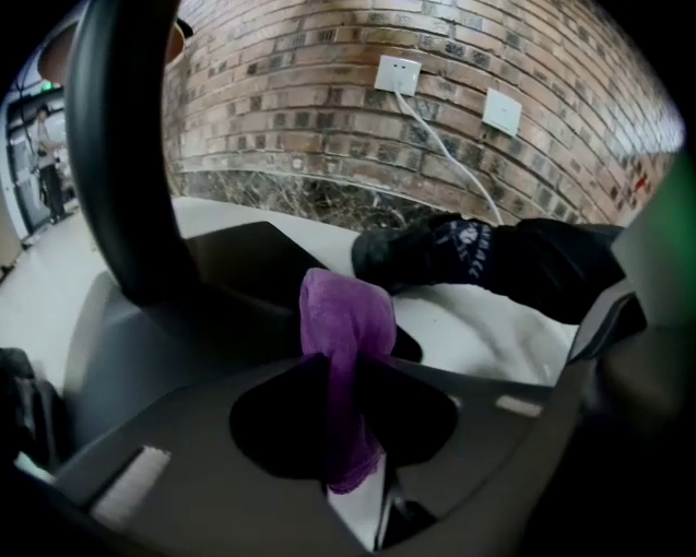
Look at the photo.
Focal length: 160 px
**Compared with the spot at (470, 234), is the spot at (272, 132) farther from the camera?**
yes

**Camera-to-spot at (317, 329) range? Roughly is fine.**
99 mm

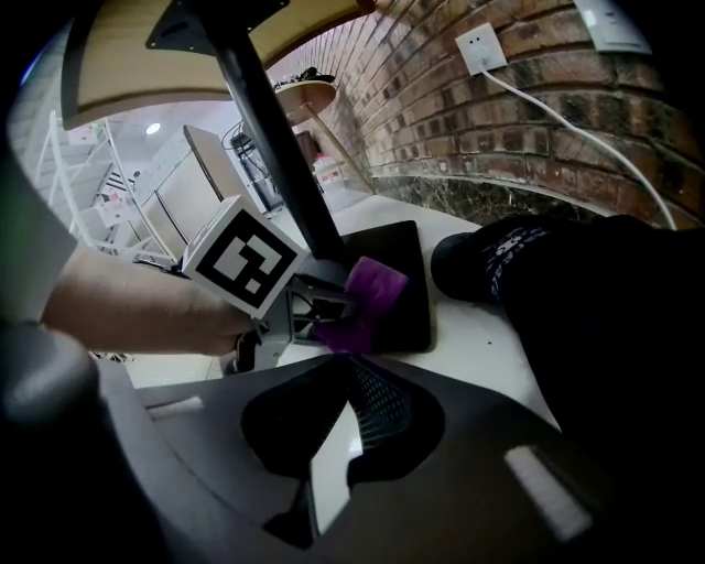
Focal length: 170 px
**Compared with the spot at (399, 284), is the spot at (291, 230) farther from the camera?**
yes

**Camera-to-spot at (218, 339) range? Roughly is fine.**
117 mm

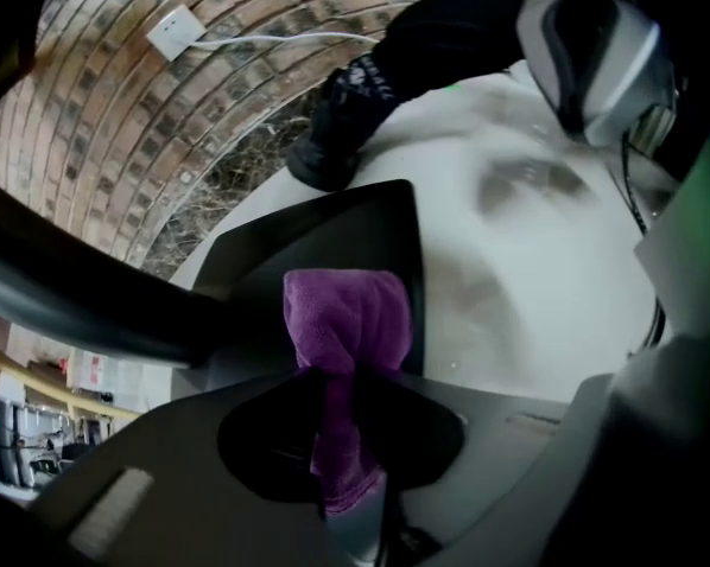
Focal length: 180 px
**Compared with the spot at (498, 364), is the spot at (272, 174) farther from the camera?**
yes

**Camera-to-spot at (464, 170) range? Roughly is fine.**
191 mm

